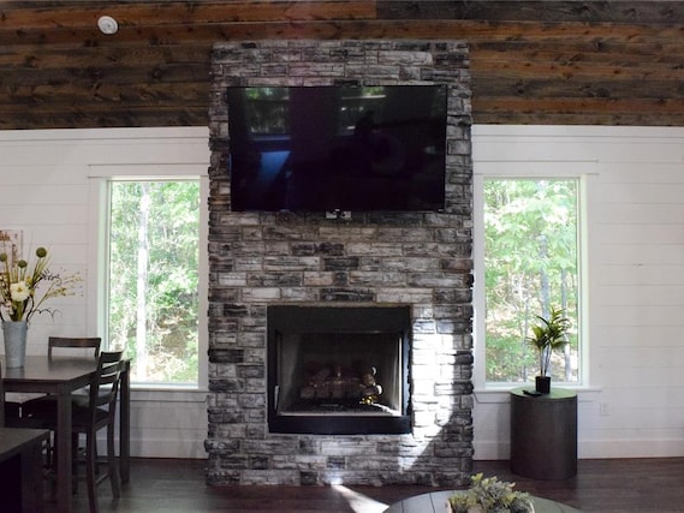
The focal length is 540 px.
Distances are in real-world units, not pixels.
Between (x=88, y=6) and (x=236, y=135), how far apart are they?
1.38 meters

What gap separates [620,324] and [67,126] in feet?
15.8

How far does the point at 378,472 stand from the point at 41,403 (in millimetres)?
2281

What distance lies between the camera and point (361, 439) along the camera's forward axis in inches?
148

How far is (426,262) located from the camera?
3.84 meters

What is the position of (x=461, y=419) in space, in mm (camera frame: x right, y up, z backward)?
(831, -1141, -3769)

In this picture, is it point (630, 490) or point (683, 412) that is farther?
point (683, 412)

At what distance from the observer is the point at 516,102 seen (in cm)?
425

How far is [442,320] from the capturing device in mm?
3806

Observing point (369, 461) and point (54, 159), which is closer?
point (369, 461)

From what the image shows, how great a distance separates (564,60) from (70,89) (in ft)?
12.5

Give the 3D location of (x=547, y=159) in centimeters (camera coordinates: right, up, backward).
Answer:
(167, 79, -440)

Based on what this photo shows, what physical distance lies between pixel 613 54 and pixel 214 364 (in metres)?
3.69

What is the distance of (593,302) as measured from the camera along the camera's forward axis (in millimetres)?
4388

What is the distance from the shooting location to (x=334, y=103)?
3.67m

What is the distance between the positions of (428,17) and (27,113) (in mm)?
3290

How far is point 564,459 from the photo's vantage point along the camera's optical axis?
12.5ft

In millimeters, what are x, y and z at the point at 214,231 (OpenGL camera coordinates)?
(-915, 181, -3882)

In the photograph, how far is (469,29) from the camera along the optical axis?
151 inches

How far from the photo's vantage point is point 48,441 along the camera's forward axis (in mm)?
3795
